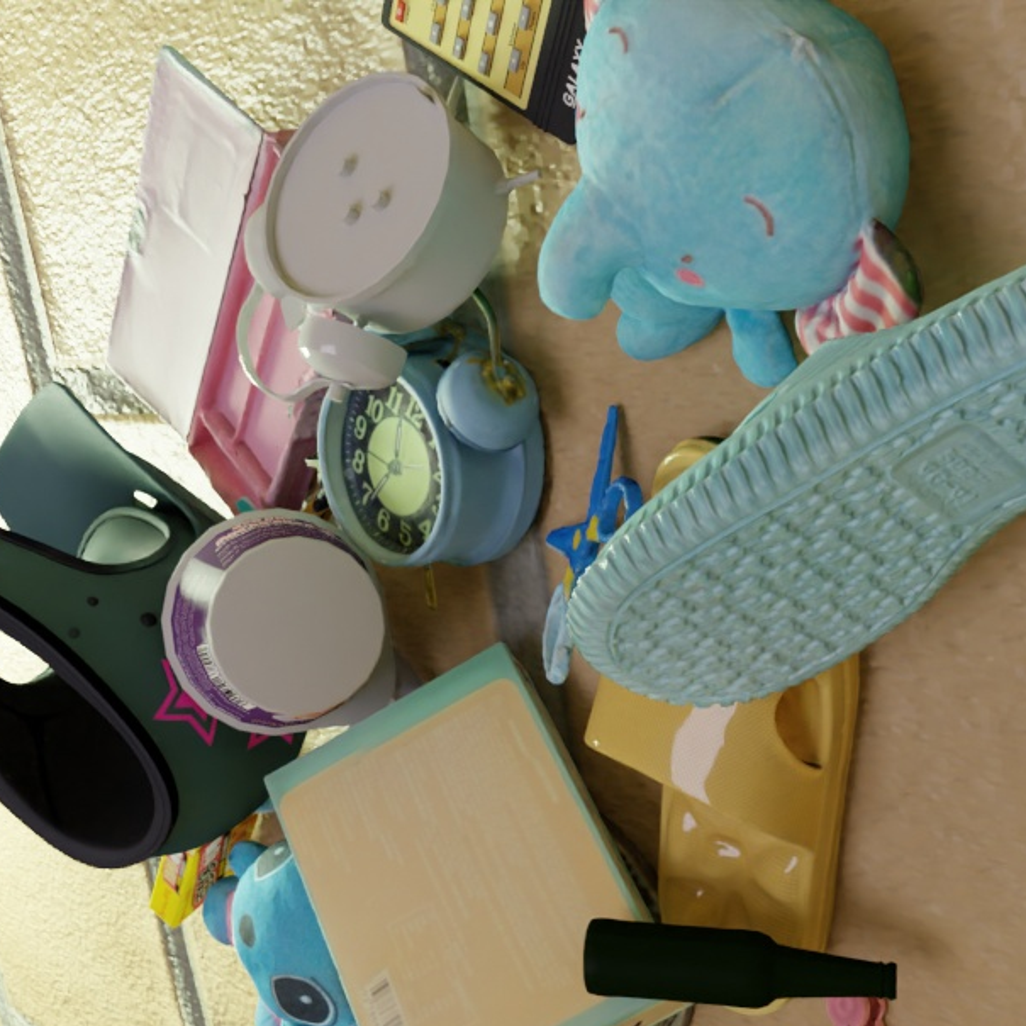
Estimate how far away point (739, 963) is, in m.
0.620
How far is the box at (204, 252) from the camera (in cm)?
86.9
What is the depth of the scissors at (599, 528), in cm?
68.2
